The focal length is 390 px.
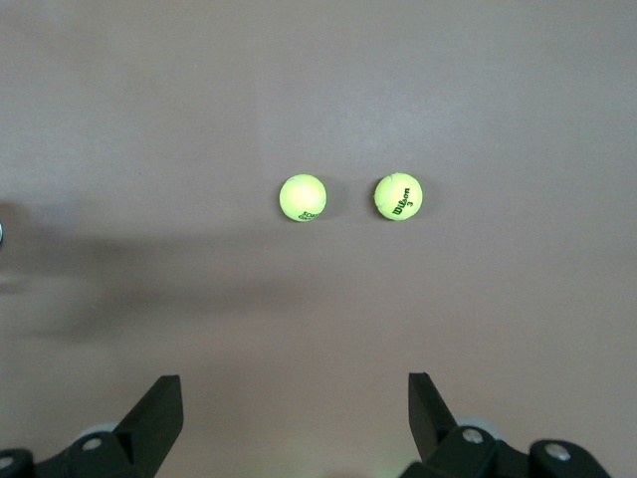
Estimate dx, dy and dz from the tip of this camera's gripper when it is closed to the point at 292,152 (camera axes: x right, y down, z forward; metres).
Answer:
(-0.033, -0.192, 0.416)

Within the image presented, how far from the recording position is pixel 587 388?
2.107 feet

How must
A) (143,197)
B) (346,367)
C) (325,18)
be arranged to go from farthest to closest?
(346,367) > (143,197) > (325,18)

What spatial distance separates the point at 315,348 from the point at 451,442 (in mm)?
547

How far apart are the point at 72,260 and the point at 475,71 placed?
684mm

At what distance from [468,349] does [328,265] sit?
0.270m

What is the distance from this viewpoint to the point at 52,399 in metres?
0.654

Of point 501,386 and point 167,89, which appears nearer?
point 167,89

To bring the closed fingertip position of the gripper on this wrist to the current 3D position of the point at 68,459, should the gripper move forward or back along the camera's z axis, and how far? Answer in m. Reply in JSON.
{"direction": "back", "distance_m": 0.065}

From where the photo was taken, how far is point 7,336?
2.076 ft

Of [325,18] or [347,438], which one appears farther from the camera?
[347,438]

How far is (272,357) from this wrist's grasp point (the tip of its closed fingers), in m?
0.498

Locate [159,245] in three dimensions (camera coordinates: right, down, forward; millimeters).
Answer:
(-255, 8, 606)

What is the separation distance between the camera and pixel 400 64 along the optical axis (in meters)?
0.556

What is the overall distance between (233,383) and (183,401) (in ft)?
0.304

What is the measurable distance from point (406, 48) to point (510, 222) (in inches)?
12.01

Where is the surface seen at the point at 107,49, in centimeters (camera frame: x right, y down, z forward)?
(-31.1, -27.9, 55.6)

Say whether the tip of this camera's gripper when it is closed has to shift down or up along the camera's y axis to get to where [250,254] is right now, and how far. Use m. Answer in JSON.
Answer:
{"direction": "up", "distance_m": 0.038}

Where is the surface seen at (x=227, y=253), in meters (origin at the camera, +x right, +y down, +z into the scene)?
(-0.148, 0.020, 0.608)

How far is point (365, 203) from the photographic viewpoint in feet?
1.944

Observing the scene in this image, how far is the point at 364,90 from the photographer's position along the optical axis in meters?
0.563

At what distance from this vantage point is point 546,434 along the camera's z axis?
658mm

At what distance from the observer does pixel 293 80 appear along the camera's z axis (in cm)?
56.2

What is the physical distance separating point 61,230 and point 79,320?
15.0 cm

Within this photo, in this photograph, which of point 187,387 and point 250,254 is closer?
point 250,254

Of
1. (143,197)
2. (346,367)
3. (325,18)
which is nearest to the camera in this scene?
(325,18)

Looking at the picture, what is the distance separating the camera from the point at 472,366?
25.10 inches
